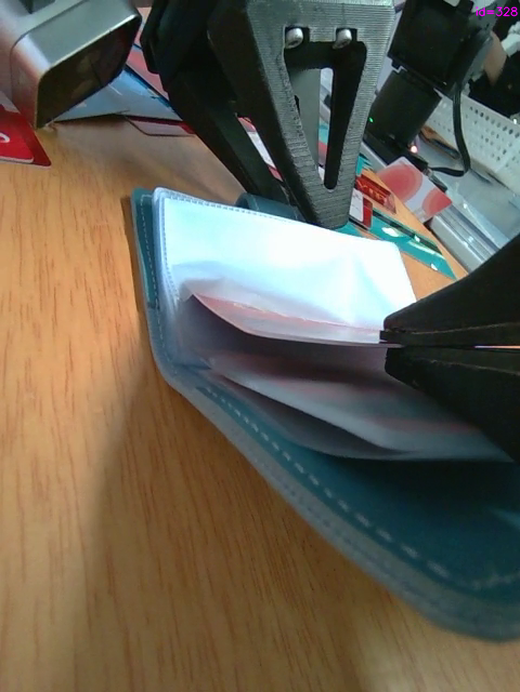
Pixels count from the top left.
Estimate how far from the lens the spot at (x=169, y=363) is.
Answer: 4.0 in.
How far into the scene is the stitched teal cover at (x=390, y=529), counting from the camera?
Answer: 3.4 in.
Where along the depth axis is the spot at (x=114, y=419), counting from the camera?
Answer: 3.4 in.
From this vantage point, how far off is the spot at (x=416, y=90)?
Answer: 16.7 in.
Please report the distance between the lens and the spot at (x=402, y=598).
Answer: 3.4 in.
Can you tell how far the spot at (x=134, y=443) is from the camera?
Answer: 3.3 in.
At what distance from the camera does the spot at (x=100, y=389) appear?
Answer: 3.5 in.
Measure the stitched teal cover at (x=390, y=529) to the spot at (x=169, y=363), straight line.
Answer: 2.4 in.
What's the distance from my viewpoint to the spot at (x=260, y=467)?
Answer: 3.6 in.
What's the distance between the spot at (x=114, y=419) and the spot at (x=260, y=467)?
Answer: 1.3 in.
